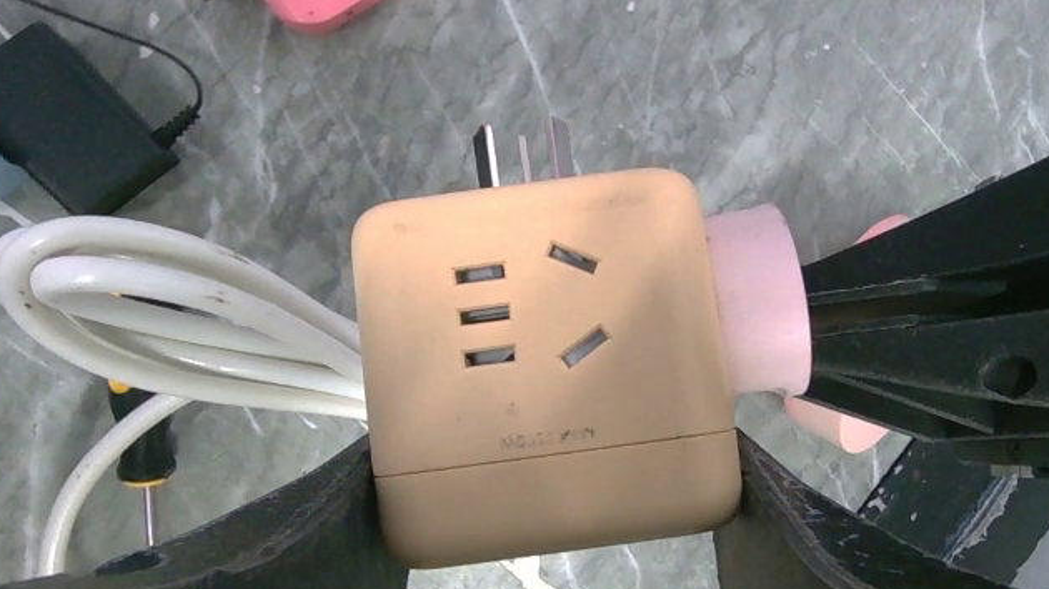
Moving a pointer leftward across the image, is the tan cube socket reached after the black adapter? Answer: no
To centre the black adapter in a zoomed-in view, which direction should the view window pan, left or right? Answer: left
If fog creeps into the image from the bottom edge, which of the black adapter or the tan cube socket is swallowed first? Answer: the tan cube socket
